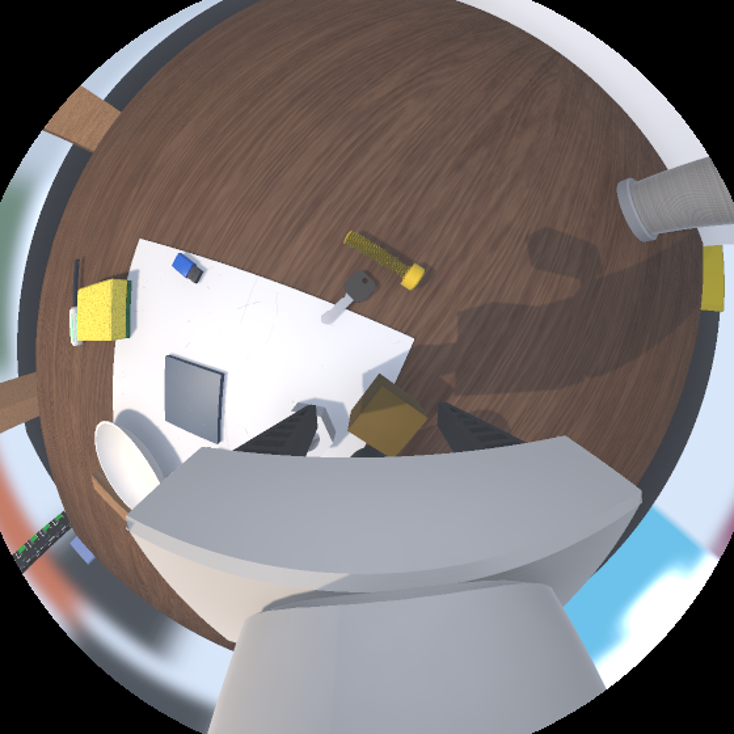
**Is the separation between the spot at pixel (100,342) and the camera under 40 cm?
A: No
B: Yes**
B

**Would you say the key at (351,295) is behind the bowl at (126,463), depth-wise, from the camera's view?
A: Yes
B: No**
B

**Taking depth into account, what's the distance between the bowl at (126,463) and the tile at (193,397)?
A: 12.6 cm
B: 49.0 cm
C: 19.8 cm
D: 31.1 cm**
C

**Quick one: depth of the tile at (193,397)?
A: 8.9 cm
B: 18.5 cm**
B

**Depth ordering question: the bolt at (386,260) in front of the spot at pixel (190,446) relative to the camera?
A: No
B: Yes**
B

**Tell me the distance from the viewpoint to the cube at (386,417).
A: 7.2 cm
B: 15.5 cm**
B

